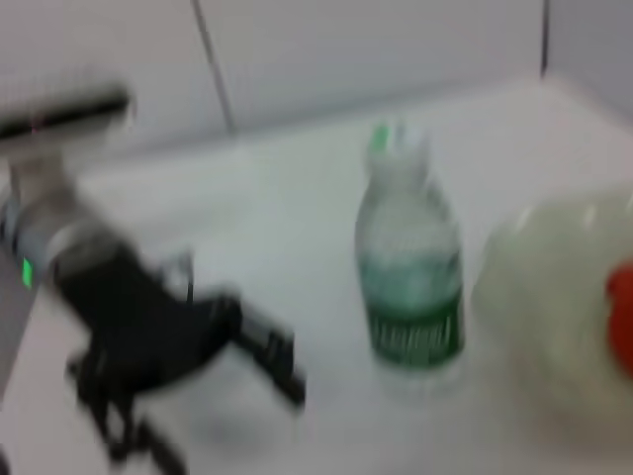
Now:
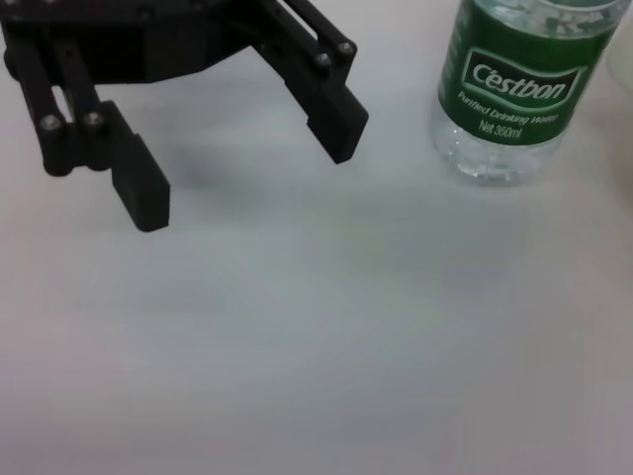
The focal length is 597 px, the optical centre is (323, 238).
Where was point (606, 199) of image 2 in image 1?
[514, 389]
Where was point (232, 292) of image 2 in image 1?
out of view
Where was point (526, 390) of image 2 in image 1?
out of view
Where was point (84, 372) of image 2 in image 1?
out of view
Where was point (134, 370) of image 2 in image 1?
out of view
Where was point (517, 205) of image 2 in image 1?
[450, 408]
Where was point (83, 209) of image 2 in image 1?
out of view
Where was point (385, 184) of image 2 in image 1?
[350, 413]
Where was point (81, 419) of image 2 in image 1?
out of view
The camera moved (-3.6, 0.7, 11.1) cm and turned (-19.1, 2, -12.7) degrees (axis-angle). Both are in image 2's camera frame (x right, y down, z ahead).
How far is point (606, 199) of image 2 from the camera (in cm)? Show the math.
Same point in image 1: (514, 389)
Lens distortion: small
Corrected for the turn = (514, 389) rotated by (19.1, -2, 12.7) degrees = (470, 222)
Shift in x = 470 - 606 = -136 px
Pixels from centre = 470 - 323 = 147 px
Depth = (focal length * move right - pixels from centre * move ahead) / shift = (597 * (-3.6) - 147 * 11.1) / (-136) = (-2149.2 - 1631.7) / (-136) = -3780.9 / (-136) = 27.8 cm
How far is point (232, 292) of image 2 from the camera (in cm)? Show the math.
Same point in image 1: out of view, so can't triangulate
Estimated depth ~ 24.4 cm
